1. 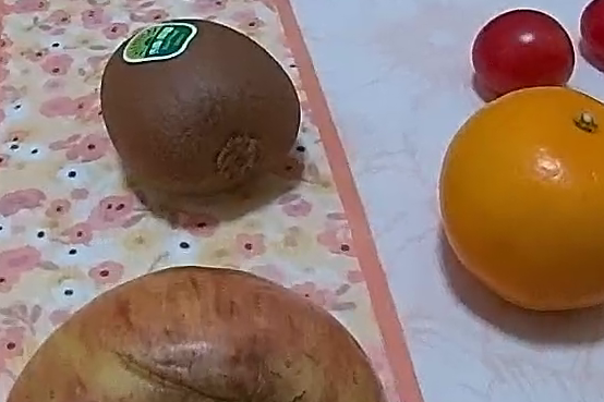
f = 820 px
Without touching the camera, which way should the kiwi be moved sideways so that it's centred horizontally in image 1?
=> Right
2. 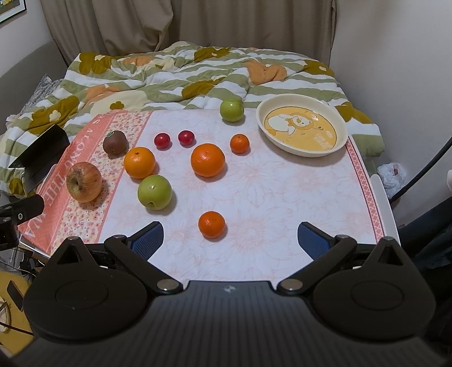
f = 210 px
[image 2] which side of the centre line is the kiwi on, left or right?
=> Left
